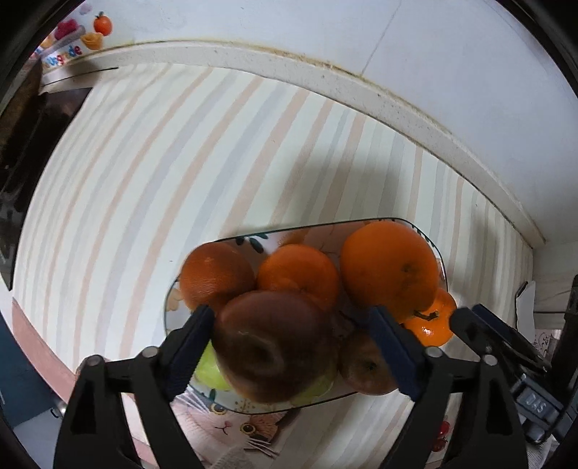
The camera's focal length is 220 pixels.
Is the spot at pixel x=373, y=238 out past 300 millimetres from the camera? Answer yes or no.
no
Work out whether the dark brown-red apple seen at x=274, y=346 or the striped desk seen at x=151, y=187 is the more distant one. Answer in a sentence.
Of the dark brown-red apple seen at x=274, y=346 and the striped desk seen at x=151, y=187, the more distant from the viewpoint is the striped desk.
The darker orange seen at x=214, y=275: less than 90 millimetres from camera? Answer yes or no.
no
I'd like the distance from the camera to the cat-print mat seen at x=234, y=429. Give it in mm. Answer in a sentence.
The cat-print mat seen at x=234, y=429 lies at roughly 168 millimetres from the camera.
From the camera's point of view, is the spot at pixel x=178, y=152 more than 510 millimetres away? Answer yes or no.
no
